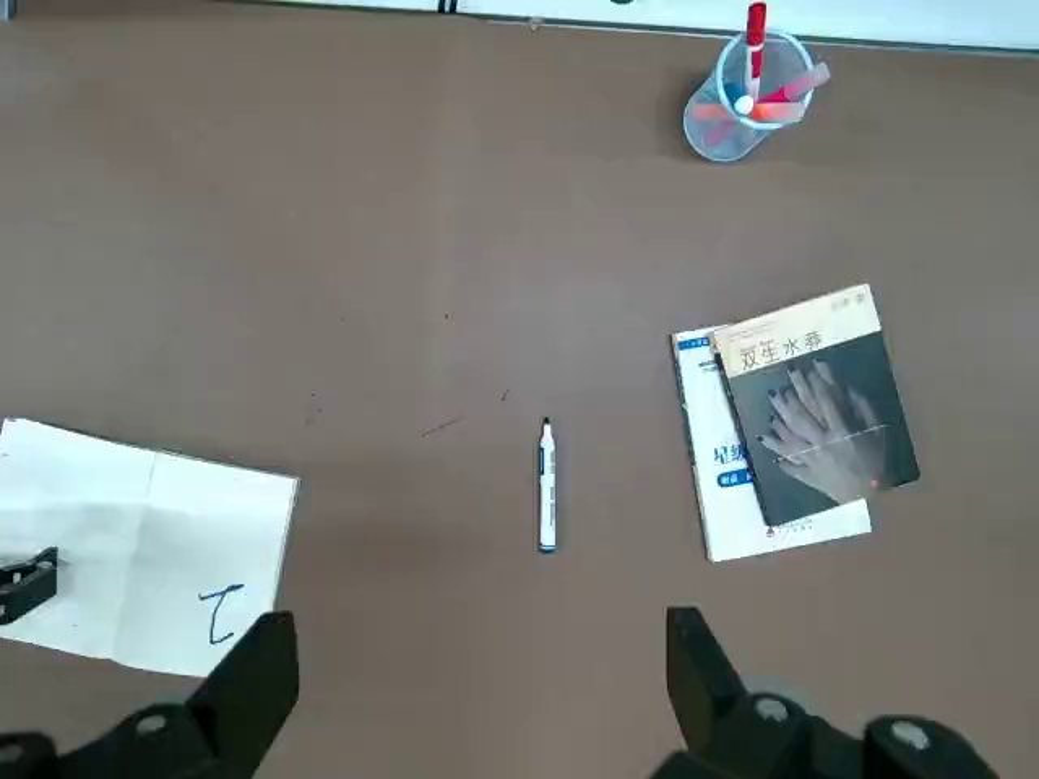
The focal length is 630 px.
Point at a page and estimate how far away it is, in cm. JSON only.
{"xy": [215, 528], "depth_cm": 61.9}
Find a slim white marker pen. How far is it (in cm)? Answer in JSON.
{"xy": [546, 447], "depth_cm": 63.8}
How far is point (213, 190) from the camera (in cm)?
62.4
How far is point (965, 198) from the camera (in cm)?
66.2
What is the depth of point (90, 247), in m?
0.619
